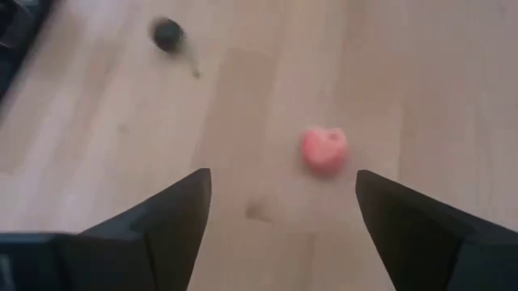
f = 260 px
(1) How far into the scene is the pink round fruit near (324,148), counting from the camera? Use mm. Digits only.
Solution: 154
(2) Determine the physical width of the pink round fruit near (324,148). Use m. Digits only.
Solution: 0.027
